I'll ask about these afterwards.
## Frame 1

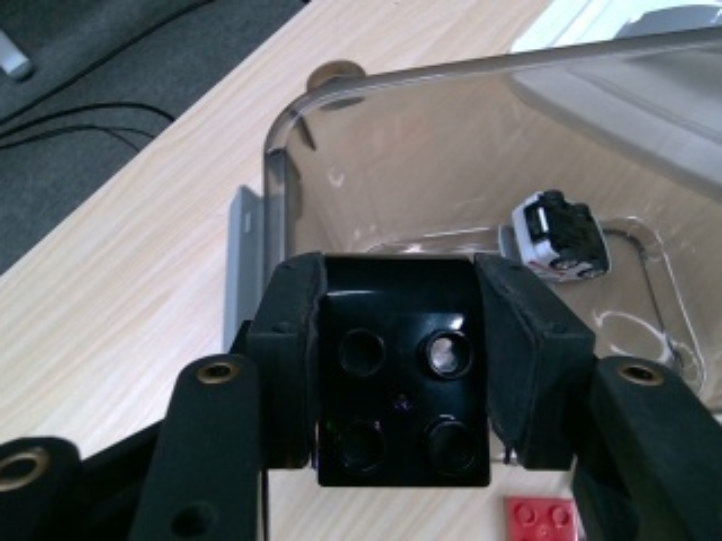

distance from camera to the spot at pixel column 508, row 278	9.3 cm
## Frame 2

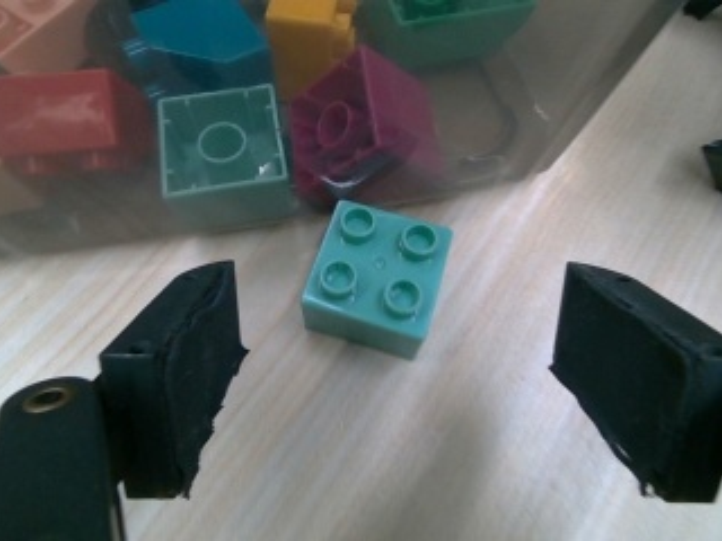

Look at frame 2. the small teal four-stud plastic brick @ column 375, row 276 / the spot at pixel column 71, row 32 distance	7.8 cm
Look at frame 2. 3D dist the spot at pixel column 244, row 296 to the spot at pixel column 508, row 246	8.0 cm
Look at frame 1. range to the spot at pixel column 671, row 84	34.6 cm
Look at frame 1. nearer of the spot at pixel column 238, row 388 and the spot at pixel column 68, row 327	the spot at pixel column 238, row 388
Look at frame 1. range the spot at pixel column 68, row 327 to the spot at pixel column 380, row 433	32.0 cm
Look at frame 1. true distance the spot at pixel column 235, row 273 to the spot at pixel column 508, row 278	14.4 cm
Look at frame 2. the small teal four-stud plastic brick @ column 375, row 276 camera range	12.3 cm
